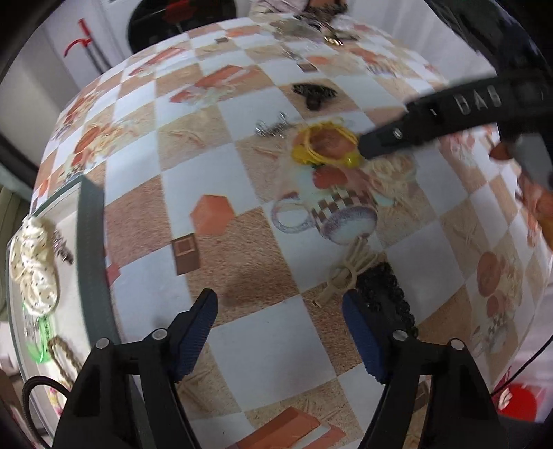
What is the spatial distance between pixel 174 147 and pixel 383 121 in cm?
21.2

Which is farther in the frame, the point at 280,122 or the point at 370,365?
the point at 280,122

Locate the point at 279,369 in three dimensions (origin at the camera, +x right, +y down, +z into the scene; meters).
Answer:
(0.000, 0.083, 0.114)

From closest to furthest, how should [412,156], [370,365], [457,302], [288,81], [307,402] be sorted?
1. [370,365]
2. [307,402]
3. [457,302]
4. [412,156]
5. [288,81]

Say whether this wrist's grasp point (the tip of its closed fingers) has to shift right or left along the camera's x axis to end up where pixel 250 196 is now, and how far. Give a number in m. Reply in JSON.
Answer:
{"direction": "left", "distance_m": 0.021}

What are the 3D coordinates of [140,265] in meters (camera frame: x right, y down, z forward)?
(-0.101, 0.021, 0.131)

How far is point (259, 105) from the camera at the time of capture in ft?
0.599

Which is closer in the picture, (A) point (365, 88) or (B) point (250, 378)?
(B) point (250, 378)

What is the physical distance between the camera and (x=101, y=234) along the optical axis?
13.2 cm

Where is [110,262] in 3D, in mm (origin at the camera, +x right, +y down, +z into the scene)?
(-134, 21, 130)

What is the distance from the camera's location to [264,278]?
132 mm

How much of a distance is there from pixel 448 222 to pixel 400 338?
0.147 m

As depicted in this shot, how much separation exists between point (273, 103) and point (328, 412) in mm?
267

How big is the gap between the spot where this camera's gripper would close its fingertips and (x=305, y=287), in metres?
0.017

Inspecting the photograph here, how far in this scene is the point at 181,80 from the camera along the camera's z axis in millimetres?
201

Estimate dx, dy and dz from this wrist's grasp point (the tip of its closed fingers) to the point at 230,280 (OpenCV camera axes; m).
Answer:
(-0.031, -0.007, 0.001)

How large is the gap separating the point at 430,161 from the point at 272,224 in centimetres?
18.0

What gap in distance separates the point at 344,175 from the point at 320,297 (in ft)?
0.313

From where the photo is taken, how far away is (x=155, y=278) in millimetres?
129

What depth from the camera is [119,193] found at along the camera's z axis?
148 millimetres

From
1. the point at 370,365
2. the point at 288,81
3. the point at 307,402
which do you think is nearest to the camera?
the point at 370,365

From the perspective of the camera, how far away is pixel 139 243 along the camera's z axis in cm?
13.6

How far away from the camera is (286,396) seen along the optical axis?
0.108 meters

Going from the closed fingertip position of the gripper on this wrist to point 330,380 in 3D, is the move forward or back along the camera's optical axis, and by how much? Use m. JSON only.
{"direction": "back", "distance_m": 0.018}

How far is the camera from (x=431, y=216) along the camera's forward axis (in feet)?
0.500

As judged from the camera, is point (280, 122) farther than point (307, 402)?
Yes

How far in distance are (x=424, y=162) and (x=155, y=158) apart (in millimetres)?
260
